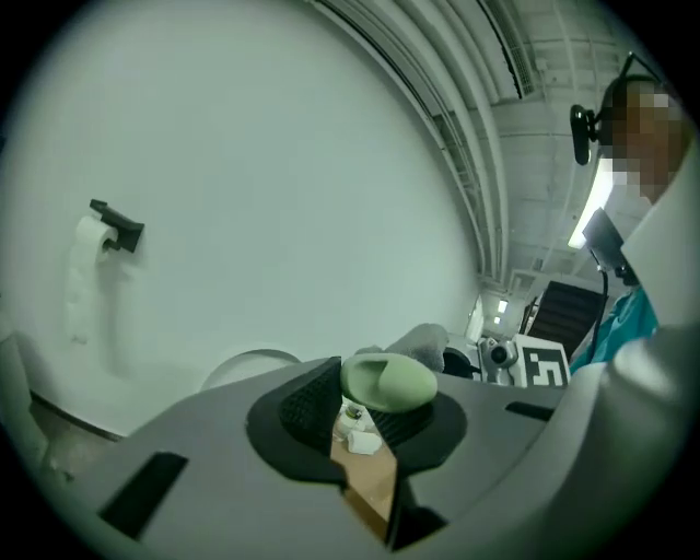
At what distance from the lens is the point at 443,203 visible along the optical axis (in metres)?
1.311

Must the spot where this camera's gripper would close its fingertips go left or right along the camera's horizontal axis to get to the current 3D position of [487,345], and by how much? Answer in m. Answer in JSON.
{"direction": "right", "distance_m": 0.147}

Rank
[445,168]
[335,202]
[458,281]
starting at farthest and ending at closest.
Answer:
[458,281], [445,168], [335,202]

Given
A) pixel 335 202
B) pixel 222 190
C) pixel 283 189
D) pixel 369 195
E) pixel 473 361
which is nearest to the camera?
pixel 473 361

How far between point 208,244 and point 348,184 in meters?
0.606

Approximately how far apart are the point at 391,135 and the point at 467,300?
280.3 cm

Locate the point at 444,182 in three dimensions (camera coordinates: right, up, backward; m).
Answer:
(0.872, 0.890, -1.286)

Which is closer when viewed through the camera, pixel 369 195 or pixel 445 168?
pixel 369 195

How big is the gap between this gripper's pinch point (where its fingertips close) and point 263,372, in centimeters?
43.3

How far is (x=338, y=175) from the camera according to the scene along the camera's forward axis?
25.69 inches

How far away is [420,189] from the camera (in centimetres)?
105.4

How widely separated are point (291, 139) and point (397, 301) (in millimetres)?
1062

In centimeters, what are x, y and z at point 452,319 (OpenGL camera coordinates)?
(144.4, -59.6, -209.6)

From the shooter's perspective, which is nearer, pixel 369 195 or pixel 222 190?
pixel 222 190

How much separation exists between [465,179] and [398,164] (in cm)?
101.1

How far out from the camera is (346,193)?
69.4 centimetres

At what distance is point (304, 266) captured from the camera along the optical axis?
64.6 cm

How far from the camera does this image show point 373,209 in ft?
2.664

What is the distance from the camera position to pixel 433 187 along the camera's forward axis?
116.7 centimetres

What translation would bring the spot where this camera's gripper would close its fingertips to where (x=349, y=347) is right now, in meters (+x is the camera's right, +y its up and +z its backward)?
(-0.014, -0.340, -0.785)

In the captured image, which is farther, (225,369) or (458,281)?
(458,281)

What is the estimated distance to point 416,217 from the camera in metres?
1.066

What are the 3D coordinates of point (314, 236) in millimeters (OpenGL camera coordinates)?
(-145, 167, -647)

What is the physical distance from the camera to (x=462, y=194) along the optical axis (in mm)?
1327

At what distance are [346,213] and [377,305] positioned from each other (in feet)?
1.825

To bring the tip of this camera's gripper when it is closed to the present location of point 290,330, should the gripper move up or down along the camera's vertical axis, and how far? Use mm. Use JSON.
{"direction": "down", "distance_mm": 170}

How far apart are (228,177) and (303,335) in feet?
2.207
